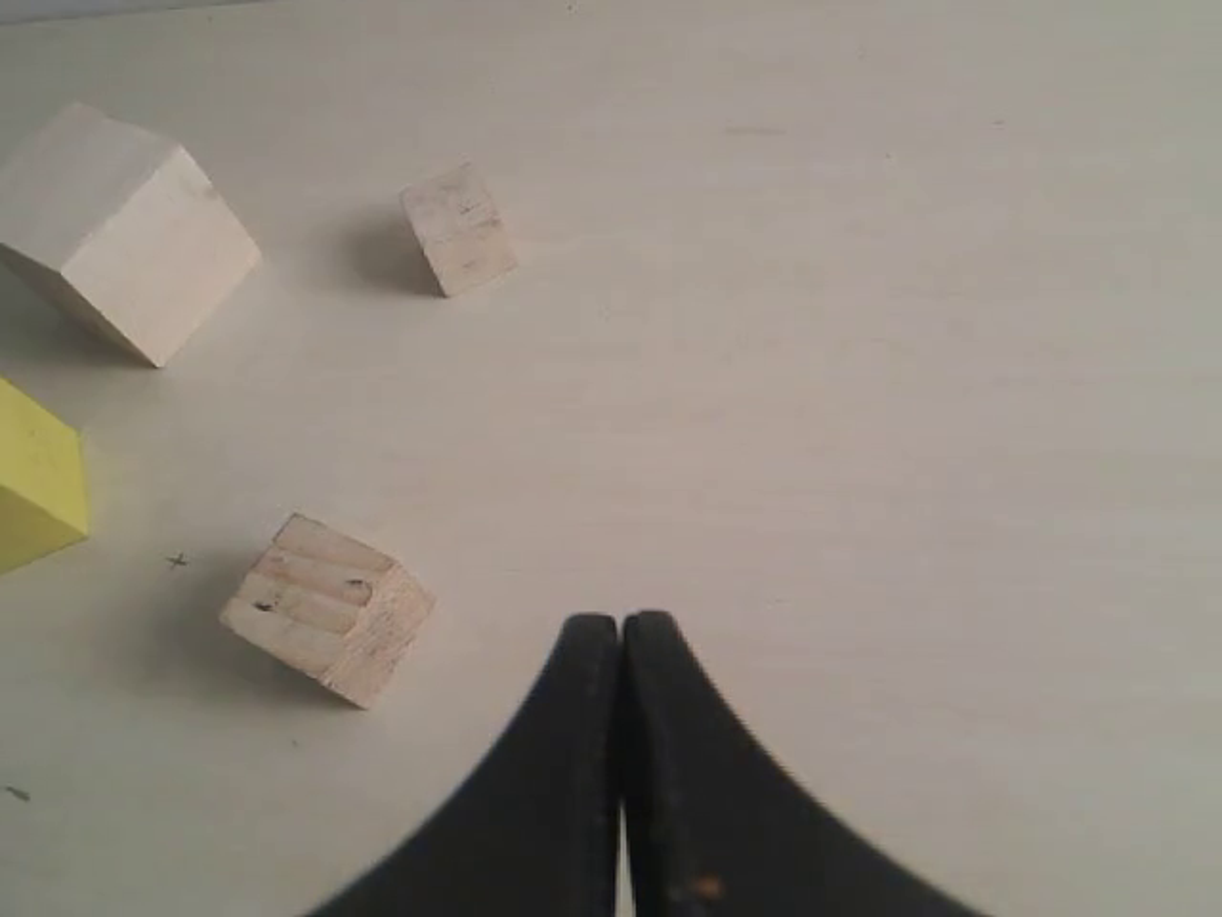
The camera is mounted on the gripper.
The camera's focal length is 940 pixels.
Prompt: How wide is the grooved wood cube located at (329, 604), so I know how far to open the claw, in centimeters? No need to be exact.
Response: 7 cm wide.

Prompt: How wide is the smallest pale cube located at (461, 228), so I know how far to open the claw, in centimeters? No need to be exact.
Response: 4 cm wide.

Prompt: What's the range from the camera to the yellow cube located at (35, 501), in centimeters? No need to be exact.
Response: 40 cm from the camera.

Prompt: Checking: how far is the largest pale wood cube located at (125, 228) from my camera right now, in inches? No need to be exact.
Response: 17 in, roughly.

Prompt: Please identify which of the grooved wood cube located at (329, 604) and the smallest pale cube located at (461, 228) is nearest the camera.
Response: Going with the grooved wood cube.

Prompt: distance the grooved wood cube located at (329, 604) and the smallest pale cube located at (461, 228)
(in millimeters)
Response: It comes to 188 mm.

